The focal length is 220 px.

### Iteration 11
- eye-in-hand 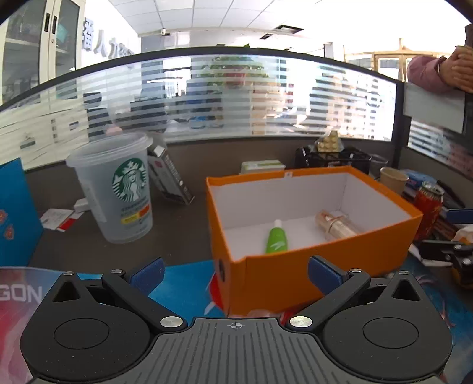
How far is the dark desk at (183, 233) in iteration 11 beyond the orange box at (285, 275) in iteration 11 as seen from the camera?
190 millimetres
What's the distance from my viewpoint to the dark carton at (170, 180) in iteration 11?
428 millimetres

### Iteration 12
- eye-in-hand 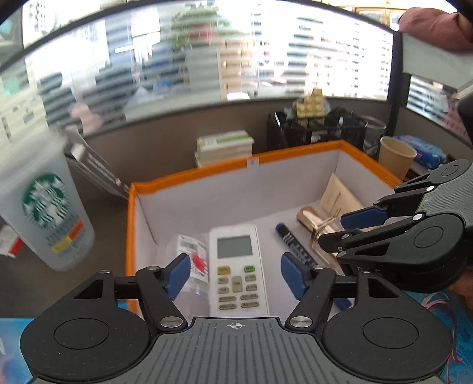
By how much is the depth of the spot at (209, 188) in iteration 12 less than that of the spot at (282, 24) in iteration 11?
3123 millimetres
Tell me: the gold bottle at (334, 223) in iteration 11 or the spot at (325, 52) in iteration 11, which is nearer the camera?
the gold bottle at (334, 223) in iteration 11

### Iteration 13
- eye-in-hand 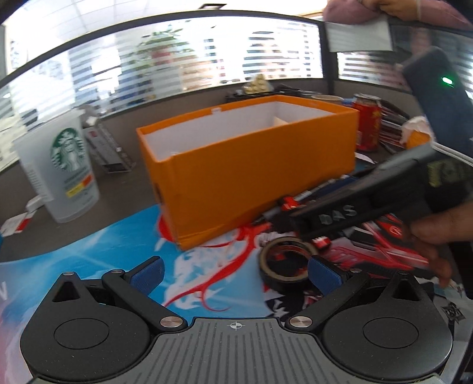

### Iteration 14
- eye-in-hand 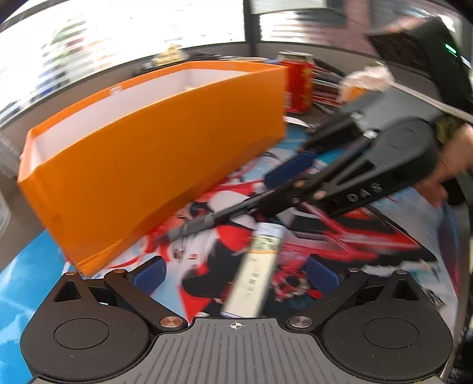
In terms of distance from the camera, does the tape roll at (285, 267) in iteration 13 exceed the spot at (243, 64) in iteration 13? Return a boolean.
false
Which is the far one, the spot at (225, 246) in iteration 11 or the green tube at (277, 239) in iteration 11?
the green tube at (277, 239) in iteration 11
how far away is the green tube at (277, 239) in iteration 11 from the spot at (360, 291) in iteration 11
261 millimetres
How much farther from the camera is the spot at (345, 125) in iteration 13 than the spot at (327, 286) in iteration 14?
158 millimetres
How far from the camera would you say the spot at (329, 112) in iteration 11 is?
516 millimetres
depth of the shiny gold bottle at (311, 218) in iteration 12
271 millimetres
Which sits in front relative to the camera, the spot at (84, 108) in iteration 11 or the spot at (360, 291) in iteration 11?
the spot at (360, 291) in iteration 11
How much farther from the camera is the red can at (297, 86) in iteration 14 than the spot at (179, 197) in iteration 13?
133 millimetres
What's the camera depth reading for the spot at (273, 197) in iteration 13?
248 millimetres
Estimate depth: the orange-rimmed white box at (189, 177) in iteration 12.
238 millimetres
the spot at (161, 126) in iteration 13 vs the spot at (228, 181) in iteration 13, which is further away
the spot at (161, 126) in iteration 13
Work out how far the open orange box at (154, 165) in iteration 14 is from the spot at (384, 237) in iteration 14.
202 millimetres
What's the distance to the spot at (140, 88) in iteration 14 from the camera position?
283 millimetres
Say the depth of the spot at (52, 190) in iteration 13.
268 millimetres
